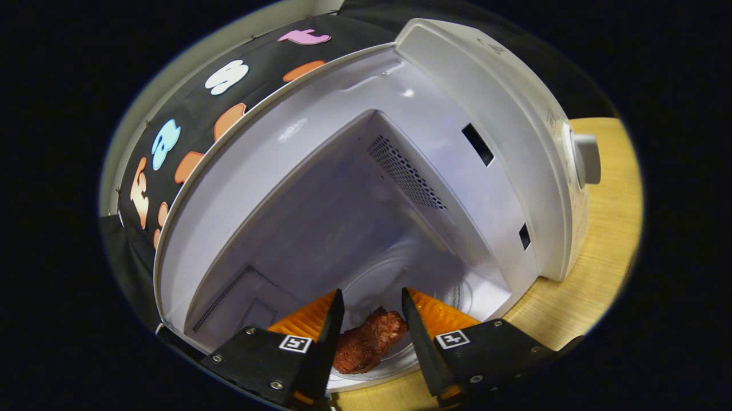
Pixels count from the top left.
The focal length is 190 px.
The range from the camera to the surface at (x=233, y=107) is 37.8 centimetres.
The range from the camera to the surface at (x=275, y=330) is 6.8 centimetres.
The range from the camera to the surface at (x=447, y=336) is 5.7 centimetres.
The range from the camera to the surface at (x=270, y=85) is 39.8 centimetres.
